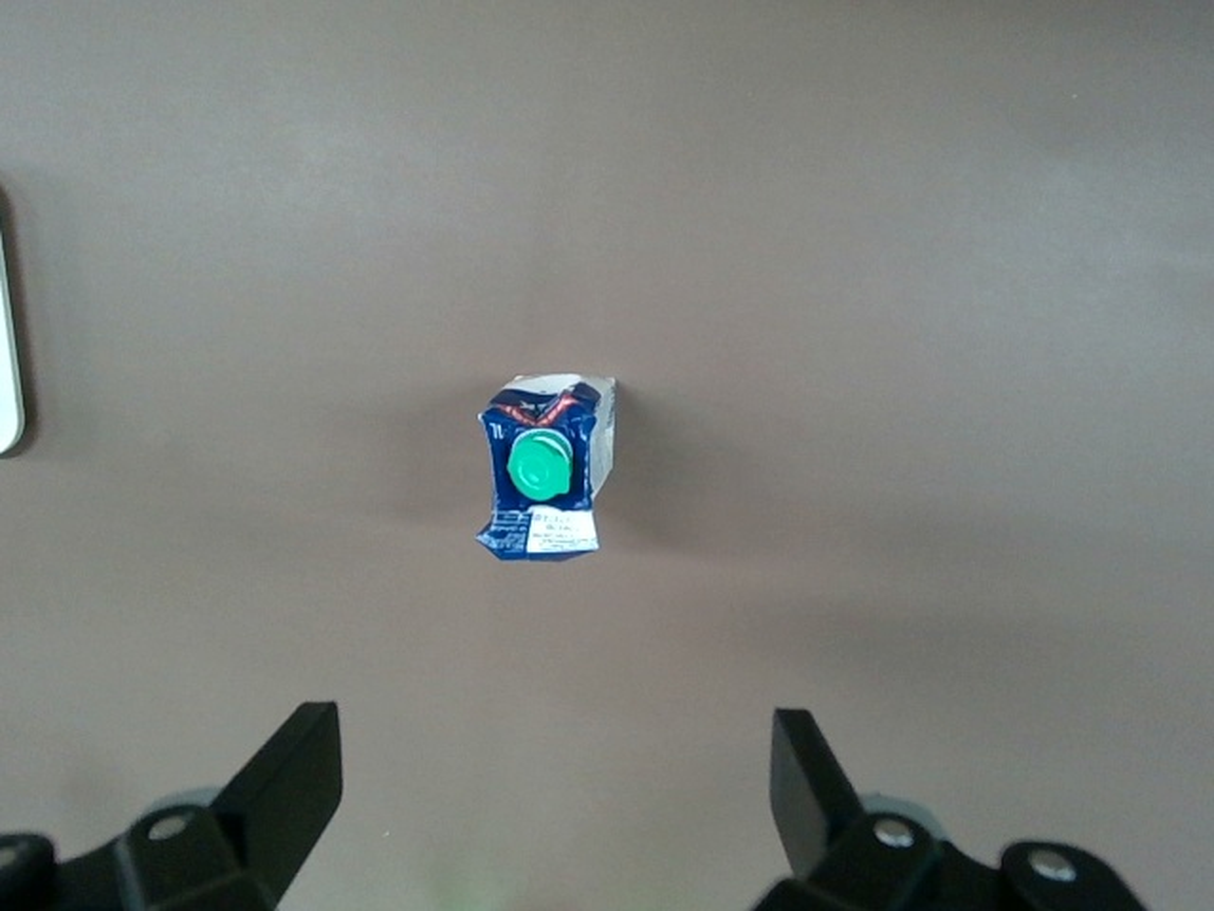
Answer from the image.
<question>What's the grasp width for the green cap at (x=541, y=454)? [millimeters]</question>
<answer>33 mm</answer>
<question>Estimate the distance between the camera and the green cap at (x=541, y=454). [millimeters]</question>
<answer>357 mm</answer>
